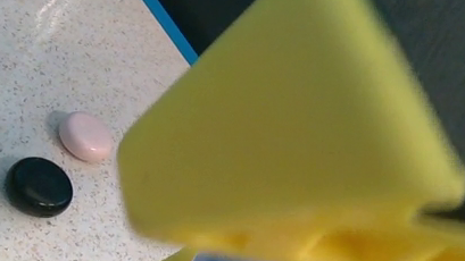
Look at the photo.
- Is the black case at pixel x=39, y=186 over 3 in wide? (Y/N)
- N
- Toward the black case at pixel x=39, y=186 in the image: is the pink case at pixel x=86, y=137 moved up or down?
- Down
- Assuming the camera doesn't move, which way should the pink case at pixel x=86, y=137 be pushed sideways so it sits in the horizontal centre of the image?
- Right
